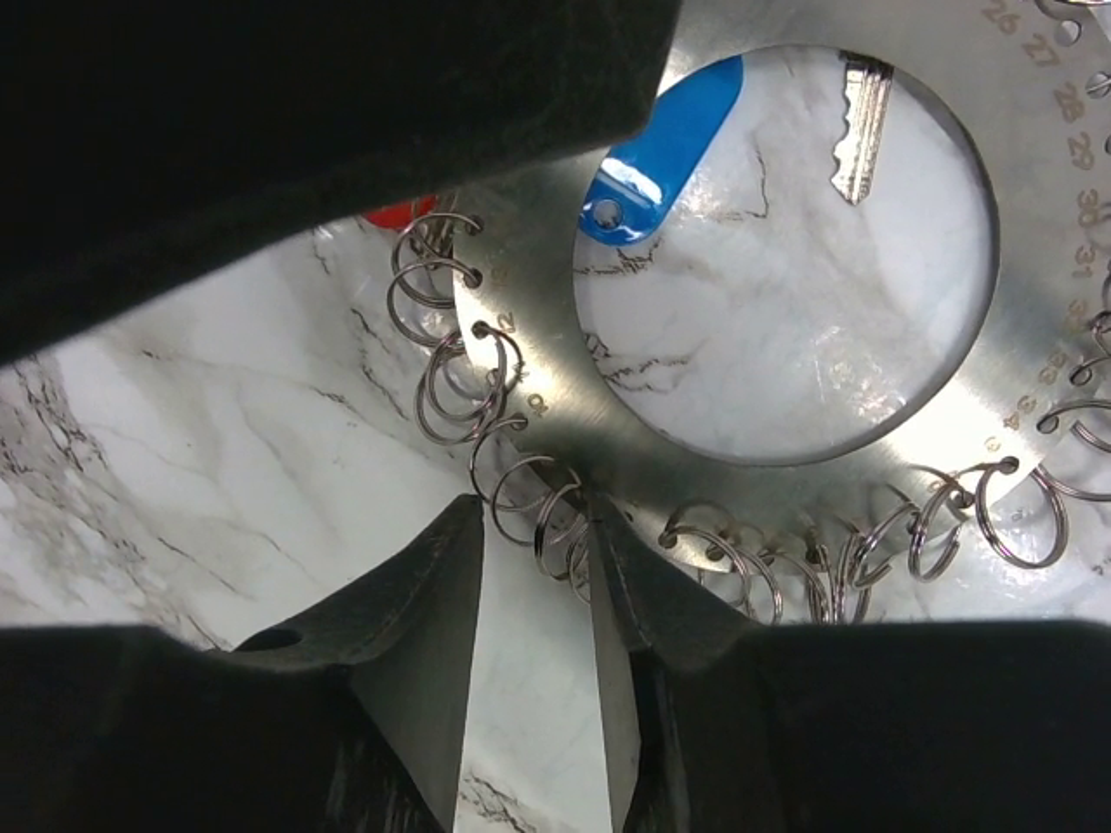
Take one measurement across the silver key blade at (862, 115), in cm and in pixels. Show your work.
True span ≈ 2.9 cm
Edge pixels: (854, 204), (868, 57)
Span in the image = √((868 − 854)² + (204 − 57)²) = 148 px
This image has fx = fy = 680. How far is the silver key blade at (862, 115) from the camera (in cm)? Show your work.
Distance from the camera = focal length × true span ÷ span in the image = 680 × 2.9 ÷ 148 = 13.3 cm
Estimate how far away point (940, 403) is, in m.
0.146
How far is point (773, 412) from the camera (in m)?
0.154
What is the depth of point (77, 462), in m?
0.188
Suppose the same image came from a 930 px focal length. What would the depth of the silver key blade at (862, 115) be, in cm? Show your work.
Distance from the camera = focal length × true span ÷ span in the image = 930 × 2.9 ÷ 148 = 18.2 cm
